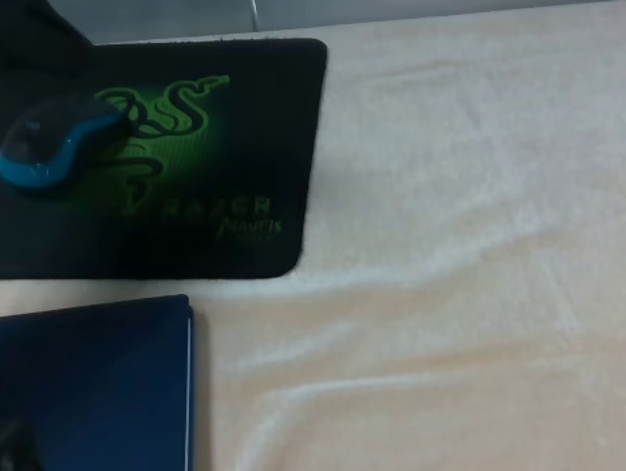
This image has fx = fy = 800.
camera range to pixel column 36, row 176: 54.7 cm
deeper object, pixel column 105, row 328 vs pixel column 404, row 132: pixel column 404, row 132
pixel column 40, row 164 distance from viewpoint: 54.6 cm
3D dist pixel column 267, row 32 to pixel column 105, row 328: 33.8 cm
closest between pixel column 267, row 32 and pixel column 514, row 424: pixel column 514, row 424
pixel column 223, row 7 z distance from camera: 68.3 cm
